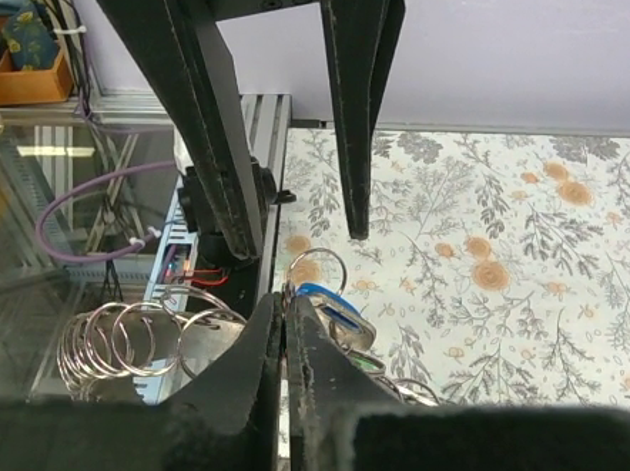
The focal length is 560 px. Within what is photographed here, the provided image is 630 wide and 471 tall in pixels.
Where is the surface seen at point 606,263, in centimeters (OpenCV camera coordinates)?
(31.8, 3.1, 62.0)

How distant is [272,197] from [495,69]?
410 mm

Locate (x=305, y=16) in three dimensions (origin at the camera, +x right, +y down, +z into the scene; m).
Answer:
(-0.013, -0.289, 0.733)

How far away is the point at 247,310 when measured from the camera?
56.6 cm

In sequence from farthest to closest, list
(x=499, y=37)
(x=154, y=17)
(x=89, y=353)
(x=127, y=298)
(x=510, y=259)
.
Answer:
(x=499, y=37) → (x=510, y=259) → (x=127, y=298) → (x=89, y=353) → (x=154, y=17)

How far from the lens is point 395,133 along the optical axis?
2.518 ft

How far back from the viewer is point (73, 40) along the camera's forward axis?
2.423 ft

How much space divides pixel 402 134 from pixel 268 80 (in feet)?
0.689

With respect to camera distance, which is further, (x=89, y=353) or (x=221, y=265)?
(x=221, y=265)

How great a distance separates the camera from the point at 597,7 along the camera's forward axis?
70.5cm

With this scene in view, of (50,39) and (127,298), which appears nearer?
(127,298)

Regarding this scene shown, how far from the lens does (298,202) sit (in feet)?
2.220

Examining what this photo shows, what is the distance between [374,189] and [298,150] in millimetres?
121

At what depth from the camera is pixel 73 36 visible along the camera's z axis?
735 millimetres

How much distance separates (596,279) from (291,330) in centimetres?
58.0

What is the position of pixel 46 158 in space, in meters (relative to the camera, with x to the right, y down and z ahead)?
(-0.359, -0.103, 0.726)

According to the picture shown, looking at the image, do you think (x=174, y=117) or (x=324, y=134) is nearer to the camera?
(x=174, y=117)

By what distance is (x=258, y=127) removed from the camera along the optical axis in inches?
30.29

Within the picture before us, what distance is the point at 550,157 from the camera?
2.420 ft

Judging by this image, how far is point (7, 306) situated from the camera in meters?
0.569

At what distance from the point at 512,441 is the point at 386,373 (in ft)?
1.676

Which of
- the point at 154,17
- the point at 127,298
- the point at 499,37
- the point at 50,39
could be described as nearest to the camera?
the point at 154,17
